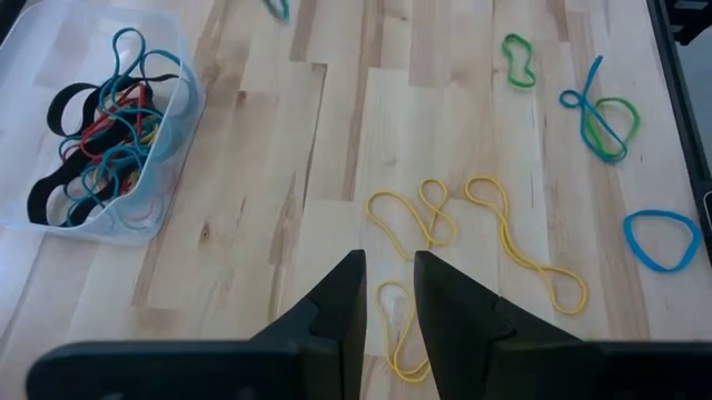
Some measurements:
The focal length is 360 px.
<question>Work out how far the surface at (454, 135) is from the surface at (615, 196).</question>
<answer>It's about 159 mm.</answer>
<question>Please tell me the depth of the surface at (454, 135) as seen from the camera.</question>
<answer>About 355 mm from the camera.</answer>
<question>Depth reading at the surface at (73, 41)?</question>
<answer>It's about 394 mm away.</answer>
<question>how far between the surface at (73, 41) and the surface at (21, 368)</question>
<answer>332 mm</answer>
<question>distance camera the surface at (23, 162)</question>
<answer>About 342 mm.</answer>
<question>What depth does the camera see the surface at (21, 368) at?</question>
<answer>Roughly 281 mm.</answer>
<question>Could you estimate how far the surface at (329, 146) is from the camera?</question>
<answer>I'd say 351 mm.</answer>
